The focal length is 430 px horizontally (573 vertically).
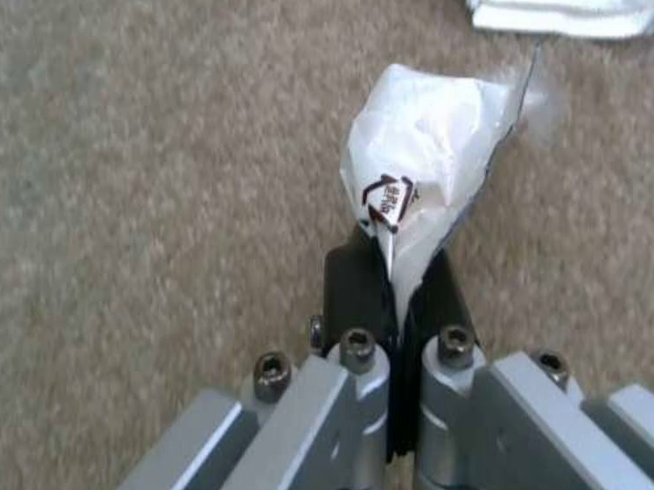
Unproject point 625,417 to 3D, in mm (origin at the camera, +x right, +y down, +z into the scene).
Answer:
(50, 22, 70)

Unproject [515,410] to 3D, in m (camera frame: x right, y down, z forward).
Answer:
(0.033, 0.022, 0.073)

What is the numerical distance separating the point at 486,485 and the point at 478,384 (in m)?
0.016

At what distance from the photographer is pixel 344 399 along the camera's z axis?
0.265 feet

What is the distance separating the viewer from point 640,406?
7.1 centimetres

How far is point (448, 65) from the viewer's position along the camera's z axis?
17.0 cm

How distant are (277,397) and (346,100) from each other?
105 mm

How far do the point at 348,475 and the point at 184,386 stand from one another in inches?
2.52

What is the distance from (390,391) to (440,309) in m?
0.019

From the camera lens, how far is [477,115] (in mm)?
129

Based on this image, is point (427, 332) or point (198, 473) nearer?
point (198, 473)

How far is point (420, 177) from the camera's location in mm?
121

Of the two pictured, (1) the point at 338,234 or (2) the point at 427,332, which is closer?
(2) the point at 427,332

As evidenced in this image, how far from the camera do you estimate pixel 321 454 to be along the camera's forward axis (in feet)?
0.239

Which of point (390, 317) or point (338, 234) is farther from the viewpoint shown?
point (338, 234)

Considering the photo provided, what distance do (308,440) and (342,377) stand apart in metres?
0.014

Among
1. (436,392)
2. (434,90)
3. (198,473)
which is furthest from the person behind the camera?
(434,90)

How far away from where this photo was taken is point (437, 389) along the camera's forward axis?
91 millimetres

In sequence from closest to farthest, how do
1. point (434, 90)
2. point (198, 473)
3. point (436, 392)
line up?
point (198, 473) → point (436, 392) → point (434, 90)

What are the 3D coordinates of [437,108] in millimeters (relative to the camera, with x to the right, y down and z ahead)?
(34, -32, 130)

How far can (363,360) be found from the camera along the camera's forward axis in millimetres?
91

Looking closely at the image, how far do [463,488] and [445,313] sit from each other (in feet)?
0.098

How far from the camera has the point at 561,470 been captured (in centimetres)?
6.3
